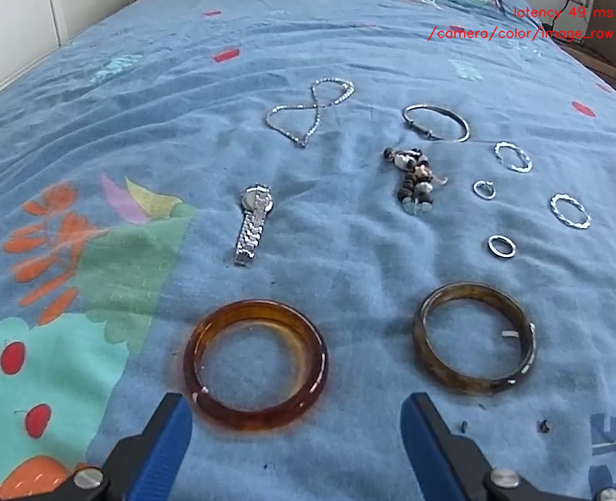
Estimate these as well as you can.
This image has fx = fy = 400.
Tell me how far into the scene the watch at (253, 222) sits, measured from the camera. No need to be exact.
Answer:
Somewhere near 272mm.
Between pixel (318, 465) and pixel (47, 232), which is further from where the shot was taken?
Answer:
Pixel (47, 232), by depth.
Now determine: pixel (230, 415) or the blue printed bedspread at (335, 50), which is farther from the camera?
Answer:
The blue printed bedspread at (335, 50), I'd say.
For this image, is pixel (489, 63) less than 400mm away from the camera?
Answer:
no
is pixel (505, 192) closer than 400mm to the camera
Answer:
yes
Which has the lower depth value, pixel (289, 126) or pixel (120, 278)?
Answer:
Pixel (120, 278), it seems.
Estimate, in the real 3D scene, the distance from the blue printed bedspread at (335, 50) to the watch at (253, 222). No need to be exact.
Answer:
383mm
